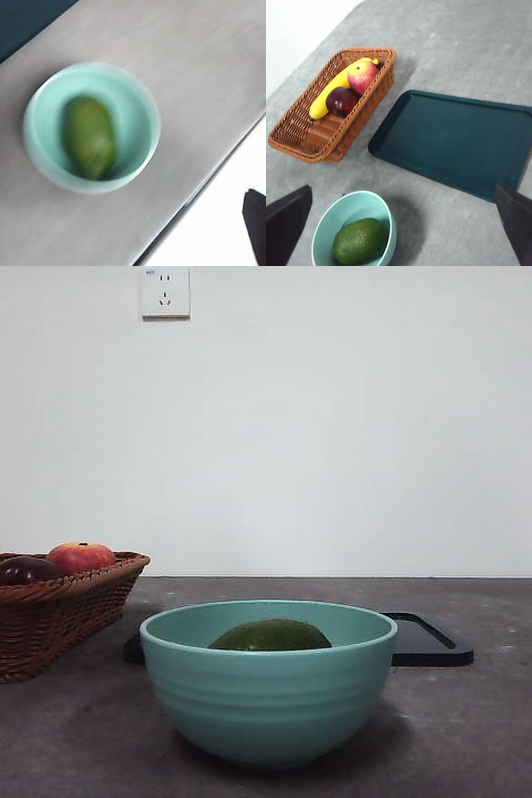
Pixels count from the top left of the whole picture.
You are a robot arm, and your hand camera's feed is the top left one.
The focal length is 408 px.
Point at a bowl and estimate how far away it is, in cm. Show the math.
Location: (40, 149)
Edges: (44, 82), (137, 175)
Size in the image = √((137 - 44)² + (175 - 82)²) = 132 px
Real size ≈ 12.1 cm
Depth = focal length × real size / size in the image = 408 × 12.1 / 132 = 37.4 cm
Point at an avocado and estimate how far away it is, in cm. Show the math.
Location: (89, 136)
Edges: (87, 95), (93, 179)
Size in the image = √((93 - 87)² + (179 - 95)²) = 84 px
Real size ≈ 8.2 cm
Depth = focal length × real size / size in the image = 408 × 8.2 / 84 = 39.8 cm
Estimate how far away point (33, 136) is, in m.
0.373
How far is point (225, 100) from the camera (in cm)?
46.7
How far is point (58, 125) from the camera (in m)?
0.410
